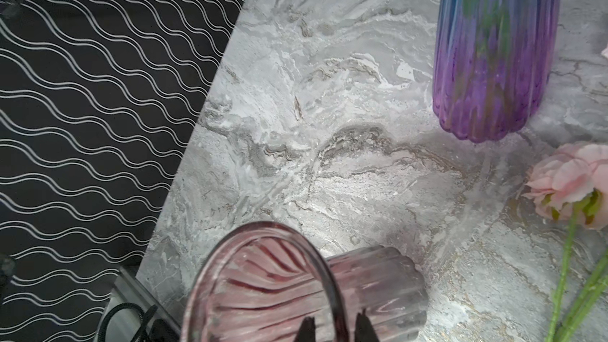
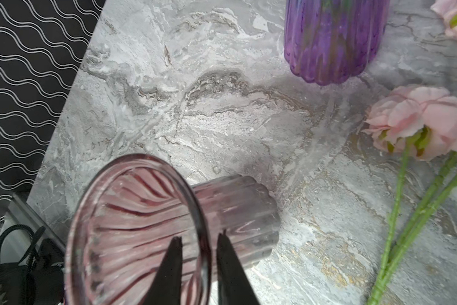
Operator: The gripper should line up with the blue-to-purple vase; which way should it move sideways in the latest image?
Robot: right
